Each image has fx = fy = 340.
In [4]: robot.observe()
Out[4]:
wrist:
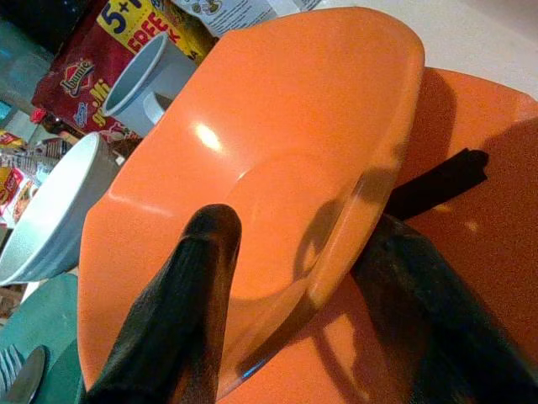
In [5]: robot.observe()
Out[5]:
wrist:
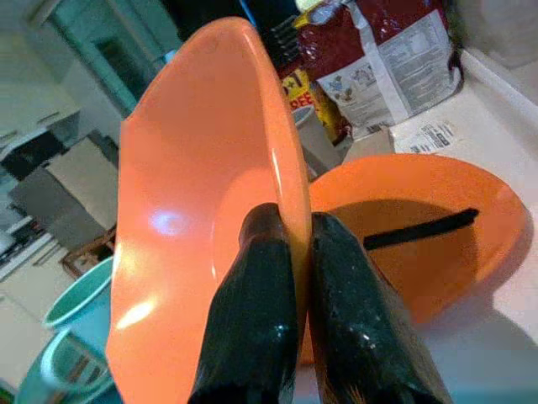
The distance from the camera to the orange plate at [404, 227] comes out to 24.0 centimetres.
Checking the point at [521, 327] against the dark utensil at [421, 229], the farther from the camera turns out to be the dark utensil at [421, 229].
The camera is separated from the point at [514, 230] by 19.0 centimetres.
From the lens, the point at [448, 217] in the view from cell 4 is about 11.2 centimetres away.
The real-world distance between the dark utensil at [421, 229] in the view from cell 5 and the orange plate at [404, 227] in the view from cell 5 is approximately 1.3 centimetres.
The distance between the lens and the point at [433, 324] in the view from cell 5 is 18.0 centimetres.
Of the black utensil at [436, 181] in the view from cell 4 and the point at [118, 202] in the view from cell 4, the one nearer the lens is the black utensil at [436, 181] in the view from cell 4.
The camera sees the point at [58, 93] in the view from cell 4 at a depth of 33.6 centimetres.
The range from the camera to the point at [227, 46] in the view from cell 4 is 19.7 centimetres.
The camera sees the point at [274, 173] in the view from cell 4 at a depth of 18.8 centimetres.
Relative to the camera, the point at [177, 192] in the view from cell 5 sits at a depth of 22.8 centimetres.
